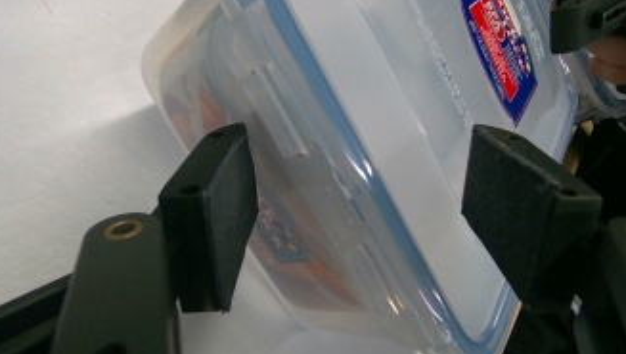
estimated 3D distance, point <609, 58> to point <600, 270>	24.0 centimetres.
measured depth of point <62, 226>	12.2 centimetres.
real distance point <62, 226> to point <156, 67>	5.4 centimetres.
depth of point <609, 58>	24.7 centimetres.
